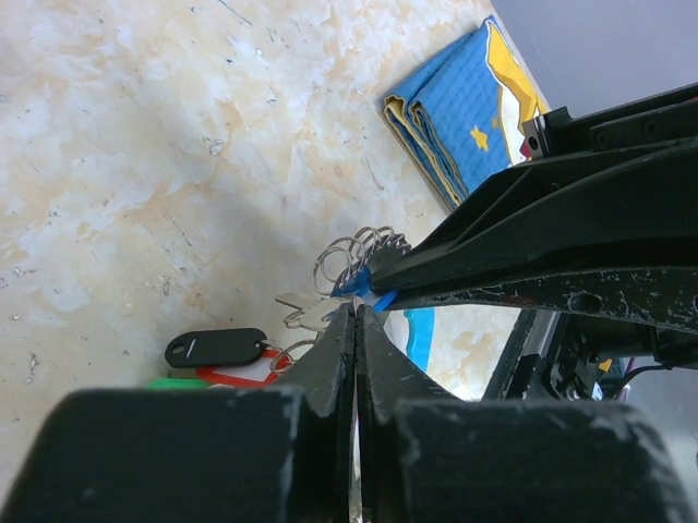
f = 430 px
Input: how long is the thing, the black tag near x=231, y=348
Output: Looks like 4.5 cm.
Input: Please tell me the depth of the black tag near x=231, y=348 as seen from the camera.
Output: Looks like 20.1 cm.
